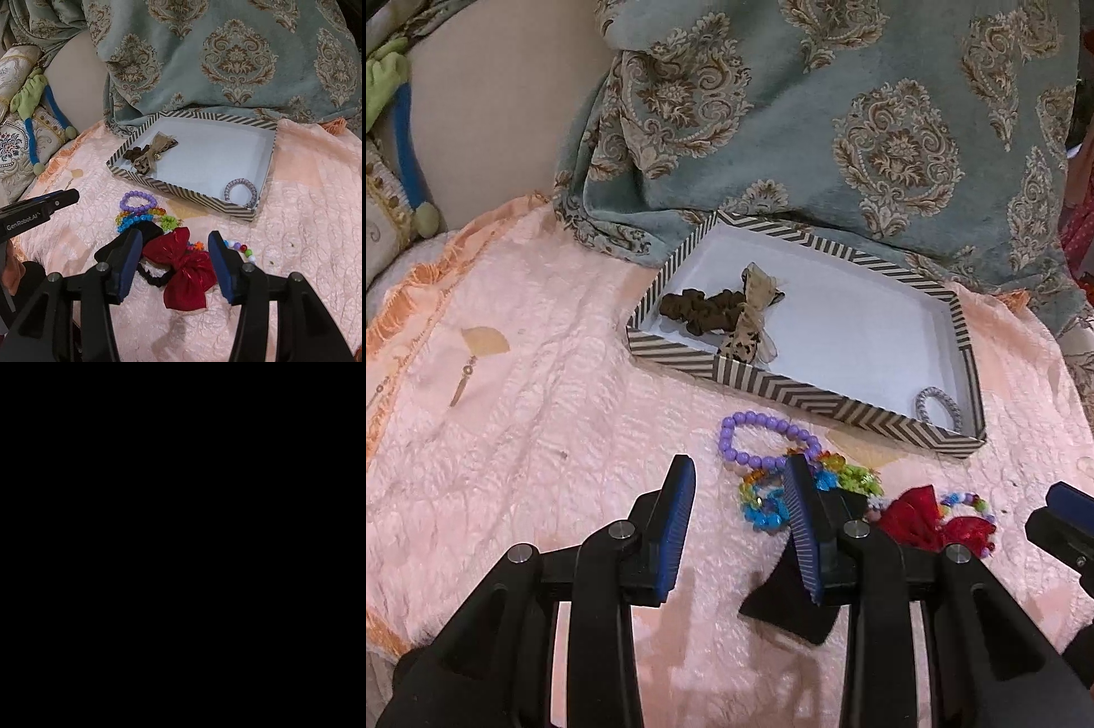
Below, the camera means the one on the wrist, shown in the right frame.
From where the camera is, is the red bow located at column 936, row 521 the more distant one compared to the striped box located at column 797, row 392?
no
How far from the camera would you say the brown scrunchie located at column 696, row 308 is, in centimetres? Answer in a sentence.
The range from the camera to the brown scrunchie located at column 696, row 308 is 31.3 centimetres.
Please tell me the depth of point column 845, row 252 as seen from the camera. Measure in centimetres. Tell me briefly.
Point column 845, row 252 sits 39.6 centimetres from the camera.
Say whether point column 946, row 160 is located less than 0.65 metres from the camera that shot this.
yes
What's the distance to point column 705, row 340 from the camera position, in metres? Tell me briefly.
The depth of point column 705, row 340 is 0.315 metres.
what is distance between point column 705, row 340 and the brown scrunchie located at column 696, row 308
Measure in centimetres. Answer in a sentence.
Measured in 3D, the distance from point column 705, row 340 to the brown scrunchie located at column 696, row 308 is 3.0 centimetres.
